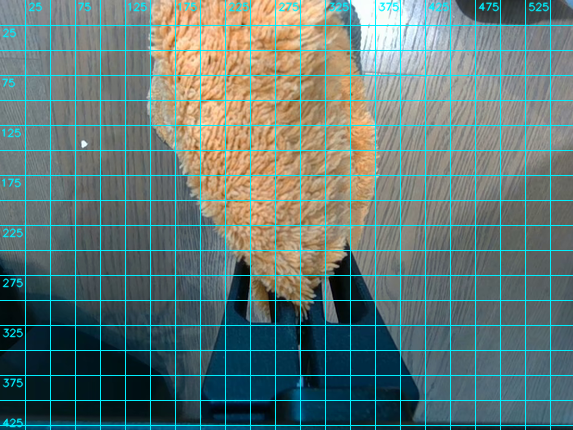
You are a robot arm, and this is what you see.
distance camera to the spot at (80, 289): 463 millimeters
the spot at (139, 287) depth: 466 millimeters
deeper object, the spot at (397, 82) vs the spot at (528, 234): the spot at (528, 234)
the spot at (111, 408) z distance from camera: 412 millimeters
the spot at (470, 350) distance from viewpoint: 529 millimeters
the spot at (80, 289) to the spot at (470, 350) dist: 515 millimeters
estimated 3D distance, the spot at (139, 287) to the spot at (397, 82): 373 millimeters
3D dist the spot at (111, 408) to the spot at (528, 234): 513 millimeters
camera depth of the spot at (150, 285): 465 millimeters
